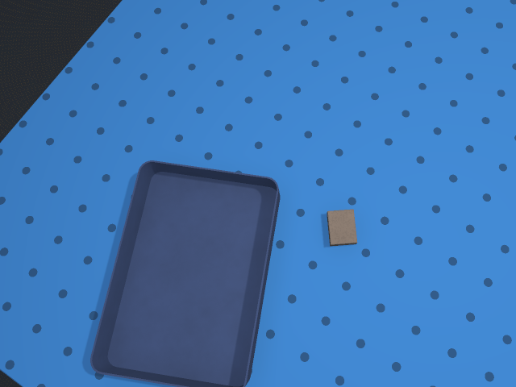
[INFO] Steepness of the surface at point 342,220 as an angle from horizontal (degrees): 0
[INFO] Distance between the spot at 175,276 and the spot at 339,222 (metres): 0.26
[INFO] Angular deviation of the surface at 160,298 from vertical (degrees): 90
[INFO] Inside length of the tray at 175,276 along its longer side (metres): 0.30
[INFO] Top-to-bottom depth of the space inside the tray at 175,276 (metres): 0.05
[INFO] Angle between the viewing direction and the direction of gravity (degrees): 16
